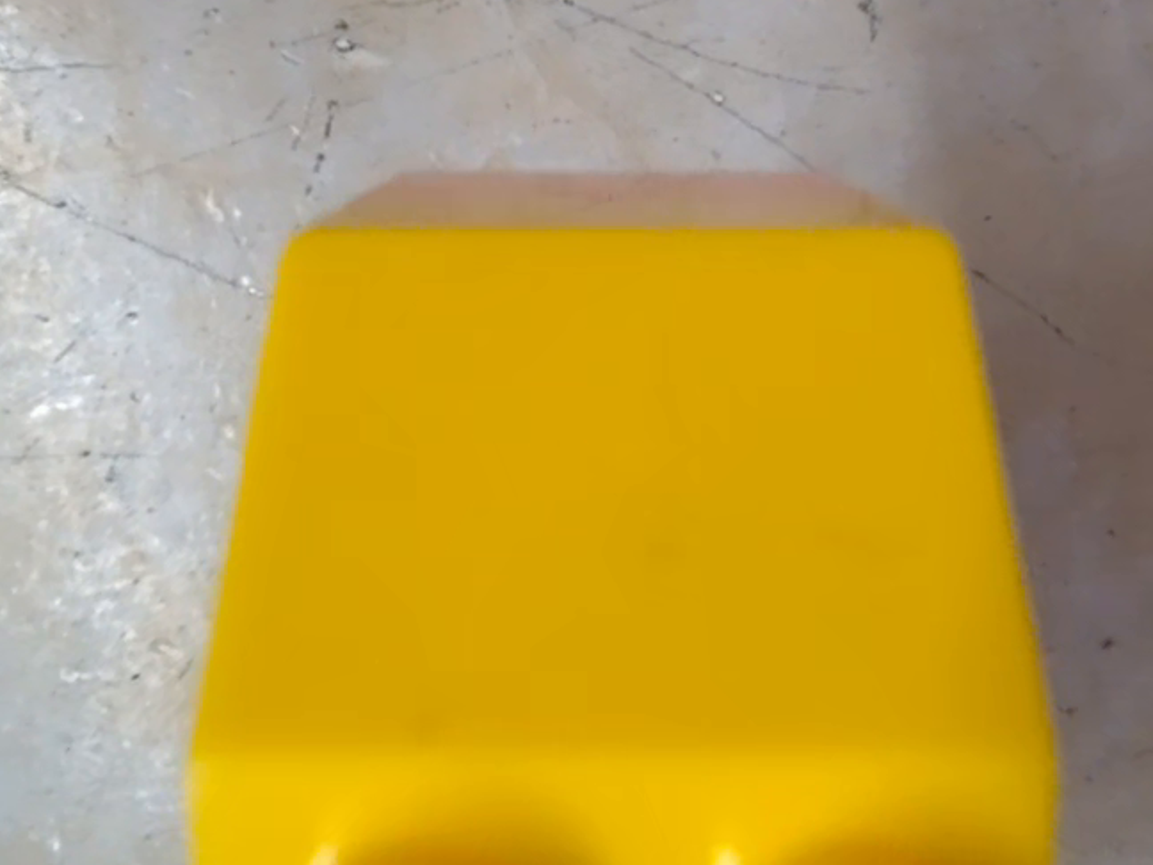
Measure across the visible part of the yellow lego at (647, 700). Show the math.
Real size ≈ 4.3 cm
Edges: (201, 700), (1043, 700)
Size in pixels = 1043 - 201 = 842 px
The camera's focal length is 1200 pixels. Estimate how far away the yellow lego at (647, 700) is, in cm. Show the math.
Depth = focal length × real size / size in pixels = 1200 × 4.3 / 842 = 6.1 cm
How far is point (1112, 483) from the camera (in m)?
0.179
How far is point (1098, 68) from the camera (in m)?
0.169
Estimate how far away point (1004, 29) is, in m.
0.168
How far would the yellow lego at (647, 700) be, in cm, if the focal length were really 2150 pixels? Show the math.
Depth = focal length × real size / size in pixels = 2150 × 4.3 / 842 = 11.0 cm
